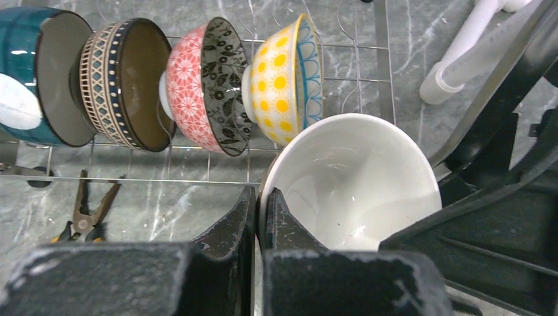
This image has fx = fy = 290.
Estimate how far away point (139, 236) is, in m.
0.306
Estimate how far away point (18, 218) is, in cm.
30.3
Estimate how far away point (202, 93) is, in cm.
19.8
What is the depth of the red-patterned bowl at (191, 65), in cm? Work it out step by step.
Physical span ≈ 9.3 cm
Edge pixels: (200, 26), (208, 149)
Apparent span = √((208 - 200)² + (149 - 26)²) = 123 px
Distance = focal length · physical span / apparent span = 290 · 9.3 / 123 = 21.9 cm
